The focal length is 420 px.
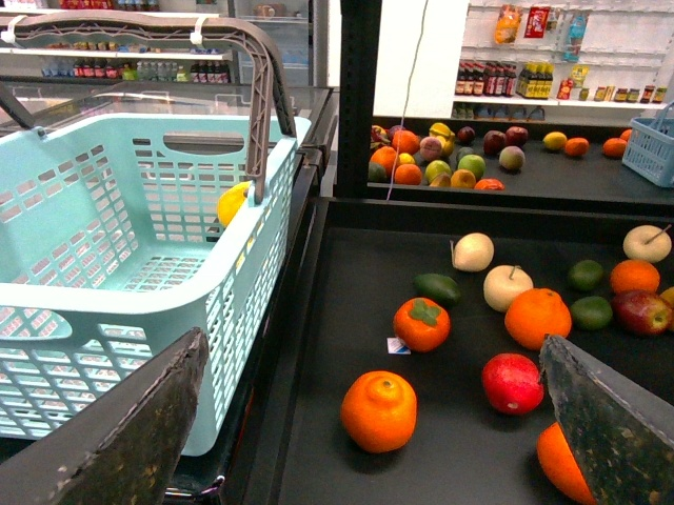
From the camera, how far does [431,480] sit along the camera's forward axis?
1.576 feet

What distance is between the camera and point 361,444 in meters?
0.488

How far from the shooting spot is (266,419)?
44.7 cm

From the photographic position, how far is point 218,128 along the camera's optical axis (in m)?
0.515

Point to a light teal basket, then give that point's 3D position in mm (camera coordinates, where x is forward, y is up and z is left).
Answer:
(117, 274), at (535, -22, 280)

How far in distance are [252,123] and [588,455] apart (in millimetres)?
275

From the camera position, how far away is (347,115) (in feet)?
2.990

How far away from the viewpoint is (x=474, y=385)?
1.971ft

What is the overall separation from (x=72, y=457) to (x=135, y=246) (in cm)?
57.3

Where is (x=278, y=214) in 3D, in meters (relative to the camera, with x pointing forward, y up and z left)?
(0.428, 0.044, 0.059)

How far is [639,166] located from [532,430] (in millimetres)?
1302

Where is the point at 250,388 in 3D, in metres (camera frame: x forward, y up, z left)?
(0.413, -0.130, 0.085)

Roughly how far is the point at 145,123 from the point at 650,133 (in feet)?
5.049

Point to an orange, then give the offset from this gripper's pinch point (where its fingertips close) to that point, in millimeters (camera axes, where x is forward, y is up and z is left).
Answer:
[378, 411], offset (371, -154, -39)

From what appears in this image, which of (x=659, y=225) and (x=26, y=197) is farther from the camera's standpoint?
(x=659, y=225)

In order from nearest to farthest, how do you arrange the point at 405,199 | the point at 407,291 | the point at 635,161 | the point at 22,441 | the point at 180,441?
the point at 180,441 → the point at 22,441 → the point at 407,291 → the point at 405,199 → the point at 635,161

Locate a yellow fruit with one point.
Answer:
(234, 203)

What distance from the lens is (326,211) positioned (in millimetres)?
930

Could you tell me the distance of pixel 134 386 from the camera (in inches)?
3.00

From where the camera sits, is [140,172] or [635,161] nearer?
[140,172]
